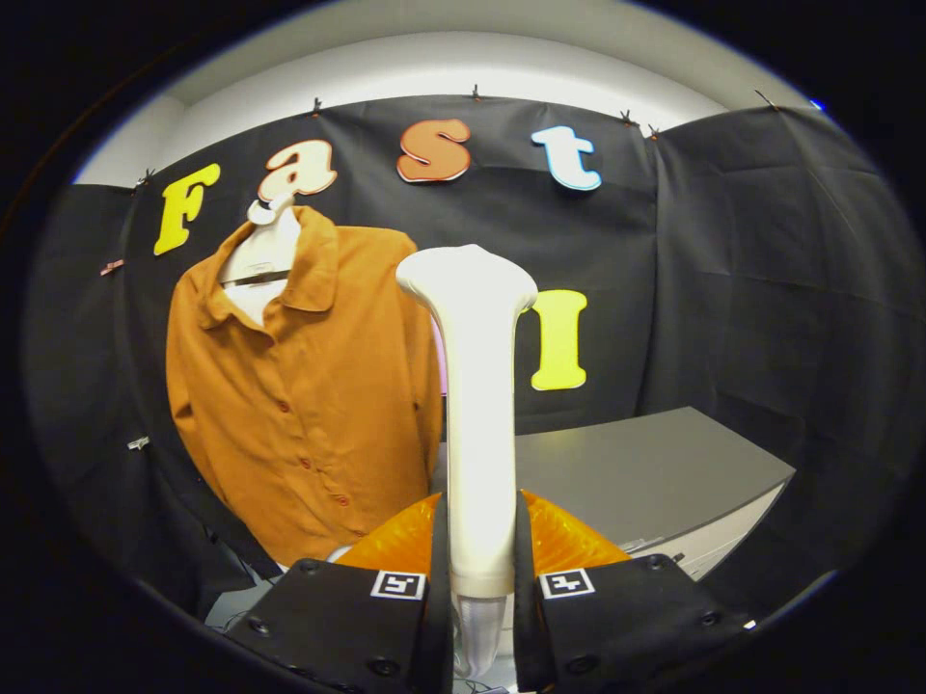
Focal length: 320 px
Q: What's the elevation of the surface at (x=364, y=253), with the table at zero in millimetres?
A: 358
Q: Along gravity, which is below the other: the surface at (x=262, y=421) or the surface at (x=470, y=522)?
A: surface at (x=262, y=421)
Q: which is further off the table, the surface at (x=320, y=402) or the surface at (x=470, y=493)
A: surface at (x=470, y=493)
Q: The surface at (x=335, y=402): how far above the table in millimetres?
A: 156
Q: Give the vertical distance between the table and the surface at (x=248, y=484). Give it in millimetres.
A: 25
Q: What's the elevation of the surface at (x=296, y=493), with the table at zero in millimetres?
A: 0
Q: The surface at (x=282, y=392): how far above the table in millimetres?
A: 179
